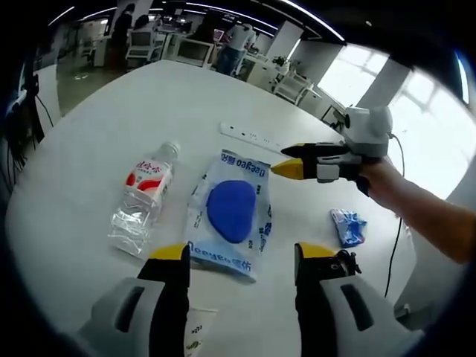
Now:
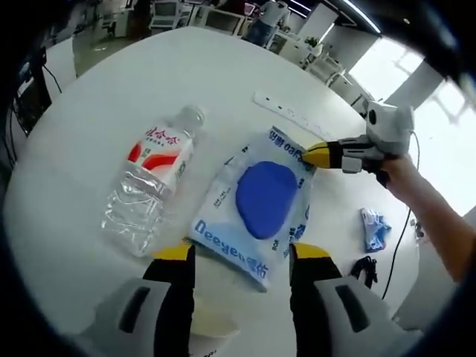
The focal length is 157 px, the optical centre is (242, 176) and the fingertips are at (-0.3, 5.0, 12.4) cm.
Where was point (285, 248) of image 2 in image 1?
[259, 244]
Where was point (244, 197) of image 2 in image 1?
[215, 211]
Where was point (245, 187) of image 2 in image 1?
[214, 204]
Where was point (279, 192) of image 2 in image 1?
[243, 202]
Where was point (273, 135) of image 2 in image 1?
[224, 157]
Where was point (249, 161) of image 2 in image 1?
[211, 185]
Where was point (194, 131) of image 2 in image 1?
[171, 162]
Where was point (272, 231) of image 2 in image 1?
[244, 234]
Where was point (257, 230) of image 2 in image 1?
[231, 234]
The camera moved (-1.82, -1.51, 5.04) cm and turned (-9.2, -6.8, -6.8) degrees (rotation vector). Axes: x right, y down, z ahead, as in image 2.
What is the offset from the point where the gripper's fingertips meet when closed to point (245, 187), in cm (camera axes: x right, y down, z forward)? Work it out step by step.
In image 1: (214, 204)
Lens distortion: too large to triangulate
Estimated depth: about 18.3 cm
Right of the camera = (x - centre x) * depth / focal length = (245 - 242) * 18.3 / 157 = 0.3 cm
Down from the camera = (y - centre y) * depth / focal length = (187 - 176) * 18.3 / 157 = 1.3 cm
From the fingertips = (right, down, depth) - fingertips = (0.3, 1.3, 18.3) - (-0.3, 5.0, 12.4) = (0.6, -3.7, 5.9) cm
Would the fingertips close on that exact spot? no
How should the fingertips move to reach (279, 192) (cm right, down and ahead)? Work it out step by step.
In image 1: (243, 202)
Lens distortion: small
With the camera's turn undone = (243, 202) rotated by (9.2, 6.8, 6.8) degrees = (260, 178)
Disparity in x = 260 - 279 = -19 px
Pixels from centre = 260 - 242 = 18 px
Depth = (focal length * move right - pixels from centre * move ahead) / disparity = (157 * (-1.82) - 18 * 5.04) / (-19) = (-285.74 - 90.72) / (-19) = -376.46 / (-19) = 19.8 cm
Right of the camera = (x - centre x) * depth / focal length = (279 - 242) * 19.8 / 157 = 4.7 cm
Down from the camera = (y - centre y) * depth / focal length = (192 - 176) * 19.8 / 157 = 2.0 cm
From the fingertips = (right, down, depth) - fingertips = (4.7, 2.0, 19.8) - (-0.3, 5.0, 12.4) = (5.0, -3.0, 7.4) cm
Would the fingertips close on that exact spot? no
